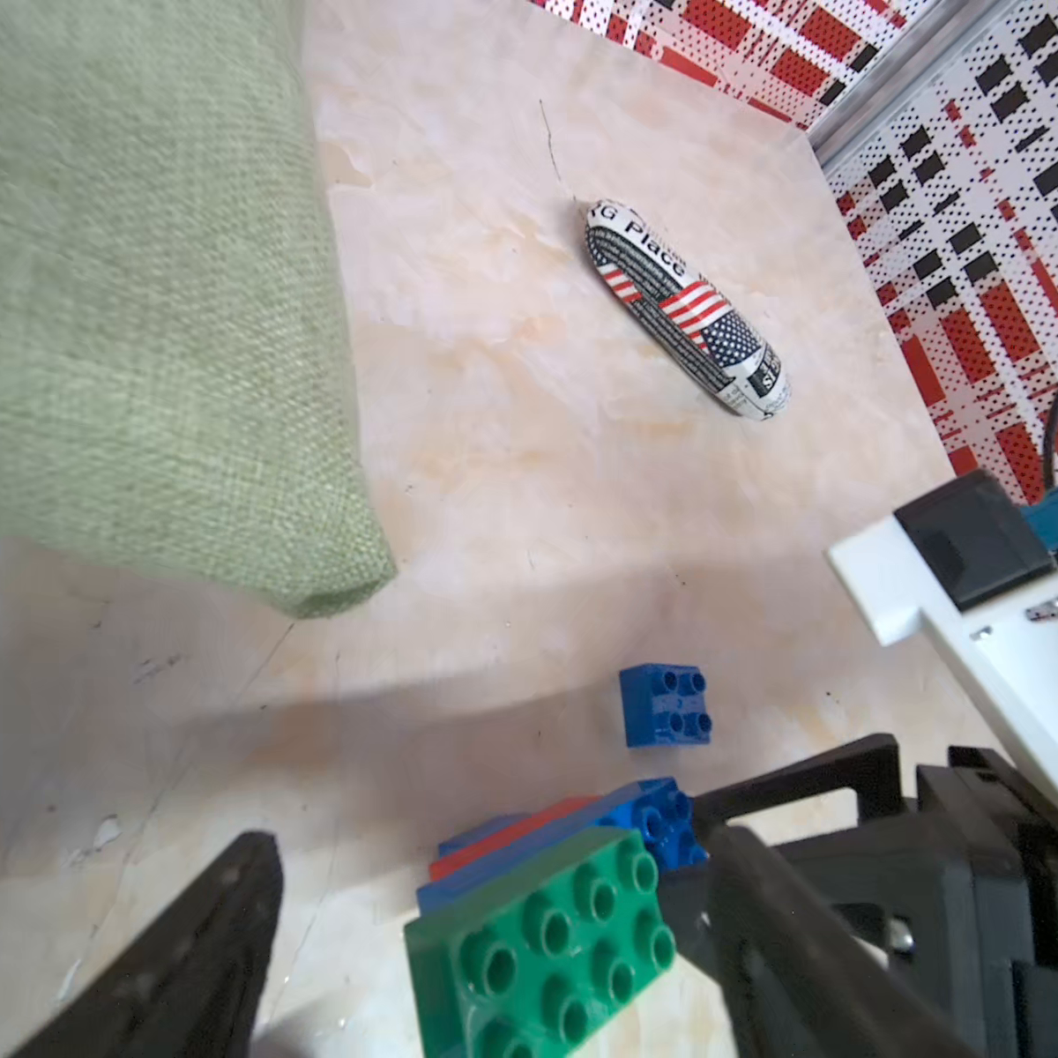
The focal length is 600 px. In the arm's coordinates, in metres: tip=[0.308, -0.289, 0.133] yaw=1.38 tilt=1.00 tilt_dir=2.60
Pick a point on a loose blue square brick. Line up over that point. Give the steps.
Loose blue square brick: at (666, 706)
Spot straight below the gripper: (315, 841)
Offset right in the image: about 0.139 m
Offset up in the image: about 0.047 m
Image right, in the arm's axes = (cos(yaw), sin(yaw)) = (cos(1.38), sin(1.38)) = (0.190, 0.982)
Image up, in the arm's axes = (-sin(yaw), cos(yaw)) = (-0.982, 0.190)
Move = offset right * image right + offset up * image up = 0.139 * (0.190, 0.982) + 0.047 * (-0.982, 0.190) = (-0.020, 0.145) m
Goal = tip + move = (0.308, -0.289) + (-0.020, 0.145) = (0.288, -0.144) m
Length of the move = sqrt((-0.020)^2 + 0.145^2) = 0.146 m
Lined up before moving (within 0.02 m)? 0.146 >= 0.02, so no
